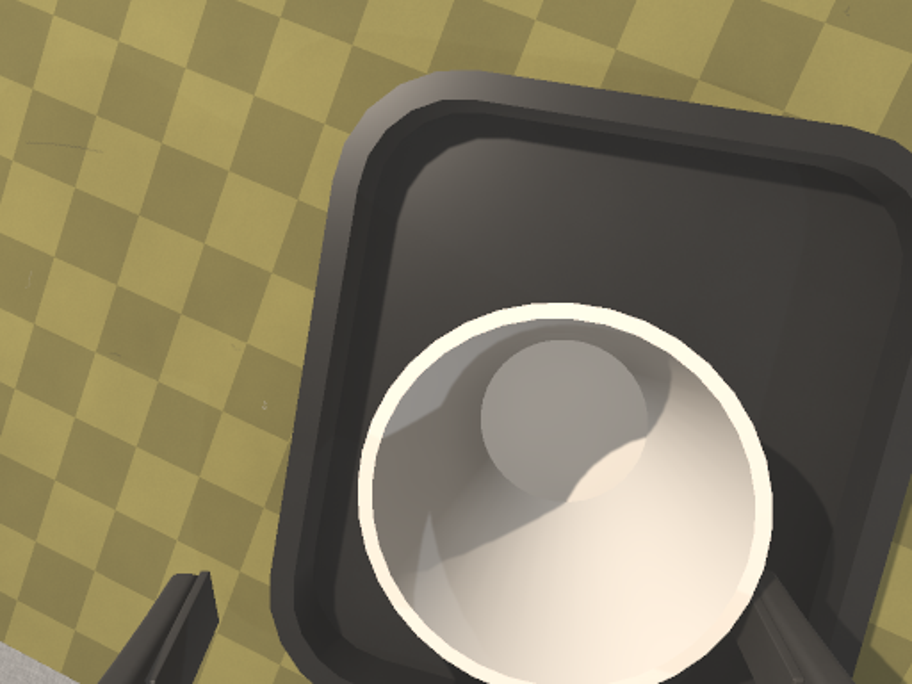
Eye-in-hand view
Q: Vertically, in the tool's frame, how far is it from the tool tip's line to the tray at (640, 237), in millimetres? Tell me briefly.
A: Target offset 56 mm up.
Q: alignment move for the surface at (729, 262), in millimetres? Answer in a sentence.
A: Move the gripper 75 mm right and 50 mm up.
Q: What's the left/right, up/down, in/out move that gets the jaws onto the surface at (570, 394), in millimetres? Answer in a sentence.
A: Travel 30 mm right, 12 mm up and 71 mm forward.
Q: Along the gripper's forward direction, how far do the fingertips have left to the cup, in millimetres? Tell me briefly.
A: 62 mm from the fingertips.
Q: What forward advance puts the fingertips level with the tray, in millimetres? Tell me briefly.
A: 85 mm.
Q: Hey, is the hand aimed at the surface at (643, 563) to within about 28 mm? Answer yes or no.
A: no
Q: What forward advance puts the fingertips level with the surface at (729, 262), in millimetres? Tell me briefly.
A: Roughly 79 mm ahead of the tips.
